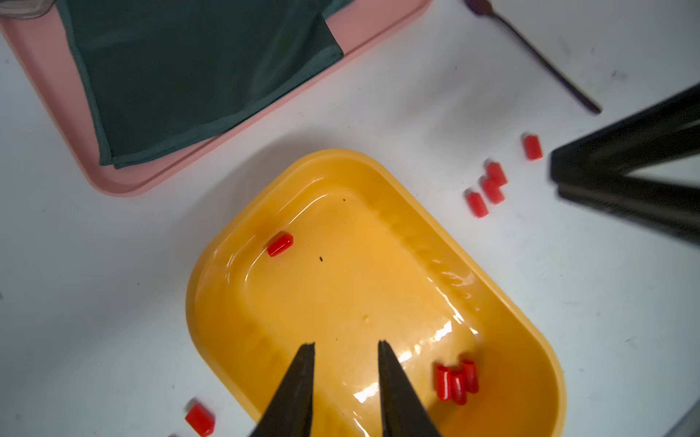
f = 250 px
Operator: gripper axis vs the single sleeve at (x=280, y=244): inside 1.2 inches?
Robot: No
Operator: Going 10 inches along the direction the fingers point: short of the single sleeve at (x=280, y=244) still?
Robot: No
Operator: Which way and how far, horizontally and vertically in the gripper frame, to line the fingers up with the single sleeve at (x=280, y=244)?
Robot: Left: 2.3 inches, down: 1.2 inches
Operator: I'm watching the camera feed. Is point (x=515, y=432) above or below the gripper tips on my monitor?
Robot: Below
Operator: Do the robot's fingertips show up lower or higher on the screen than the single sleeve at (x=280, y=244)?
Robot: Lower
